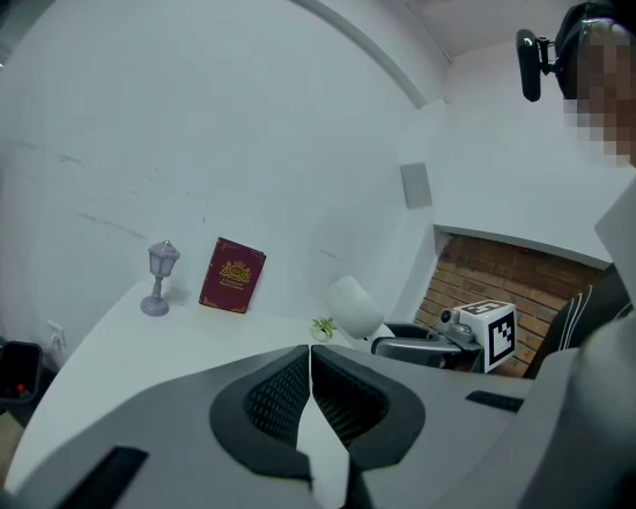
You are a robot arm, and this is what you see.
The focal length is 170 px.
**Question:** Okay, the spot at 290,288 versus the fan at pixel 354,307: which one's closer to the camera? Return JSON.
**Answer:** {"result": "fan at pixel 354,307"}

